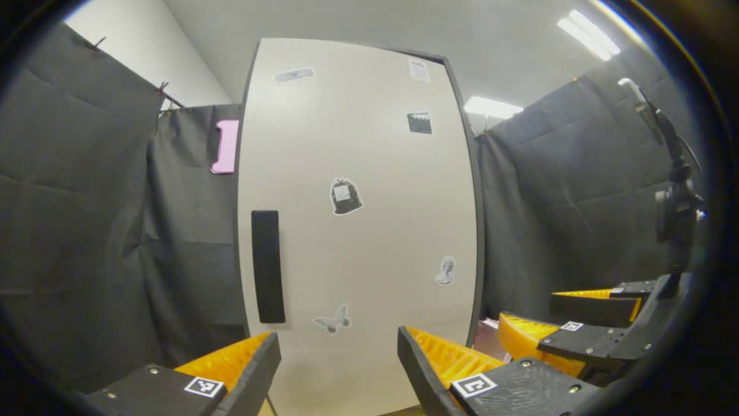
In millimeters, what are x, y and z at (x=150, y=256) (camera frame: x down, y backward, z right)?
(224, -647, -845)

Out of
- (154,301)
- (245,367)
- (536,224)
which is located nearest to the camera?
(245,367)

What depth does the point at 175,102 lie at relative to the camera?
1076mm

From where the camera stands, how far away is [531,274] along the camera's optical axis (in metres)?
0.78

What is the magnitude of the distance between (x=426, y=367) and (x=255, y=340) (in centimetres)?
10.5

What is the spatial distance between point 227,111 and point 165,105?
502 mm

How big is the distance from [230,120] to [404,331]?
141.0 cm

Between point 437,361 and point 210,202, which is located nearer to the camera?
point 437,361

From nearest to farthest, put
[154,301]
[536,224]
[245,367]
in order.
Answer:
[245,367] < [154,301] < [536,224]

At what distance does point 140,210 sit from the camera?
68.1 cm

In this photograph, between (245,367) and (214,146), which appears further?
(214,146)

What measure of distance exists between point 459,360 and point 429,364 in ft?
0.05

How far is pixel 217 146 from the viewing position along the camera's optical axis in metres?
1.07

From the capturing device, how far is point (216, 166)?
1.05 m

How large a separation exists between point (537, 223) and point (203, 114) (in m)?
1.78

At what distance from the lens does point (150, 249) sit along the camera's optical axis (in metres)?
0.66

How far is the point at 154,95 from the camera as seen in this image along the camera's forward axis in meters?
0.85

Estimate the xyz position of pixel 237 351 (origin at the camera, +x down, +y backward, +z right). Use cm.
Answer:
(9.3, -10.0, -7.1)

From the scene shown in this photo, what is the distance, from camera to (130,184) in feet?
2.24

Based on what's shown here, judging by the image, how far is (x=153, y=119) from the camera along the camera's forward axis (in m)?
0.89

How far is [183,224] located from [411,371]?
1.06 metres

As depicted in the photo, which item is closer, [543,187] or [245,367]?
[245,367]

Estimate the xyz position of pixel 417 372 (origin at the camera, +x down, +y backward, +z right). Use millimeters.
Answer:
(97, -99, 28)
